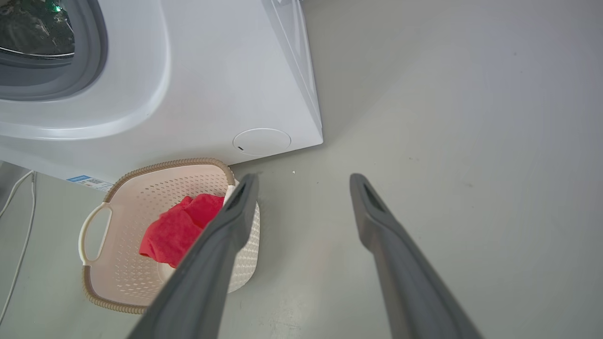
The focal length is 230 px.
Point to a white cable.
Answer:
(26, 242)

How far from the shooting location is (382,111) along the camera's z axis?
52.4cm

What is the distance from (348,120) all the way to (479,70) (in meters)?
0.301

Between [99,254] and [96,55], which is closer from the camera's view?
[96,55]

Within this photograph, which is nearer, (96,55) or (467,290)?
(96,55)

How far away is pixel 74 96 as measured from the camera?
334mm

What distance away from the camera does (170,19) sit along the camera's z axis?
232 mm

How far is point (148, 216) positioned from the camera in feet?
1.736

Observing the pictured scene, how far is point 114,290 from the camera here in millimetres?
410

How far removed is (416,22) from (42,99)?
793 millimetres

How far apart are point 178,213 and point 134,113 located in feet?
0.650

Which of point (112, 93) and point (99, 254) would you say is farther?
point (99, 254)

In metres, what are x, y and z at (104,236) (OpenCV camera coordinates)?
(-0.383, 0.136, 0.440)

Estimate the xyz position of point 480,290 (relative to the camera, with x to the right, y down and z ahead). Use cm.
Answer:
(28.6, 19.6, 35.0)

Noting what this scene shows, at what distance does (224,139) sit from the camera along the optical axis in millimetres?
444

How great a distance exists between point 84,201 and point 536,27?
131.9 cm

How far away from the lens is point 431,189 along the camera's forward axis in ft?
1.415

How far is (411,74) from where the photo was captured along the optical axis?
0.540 meters
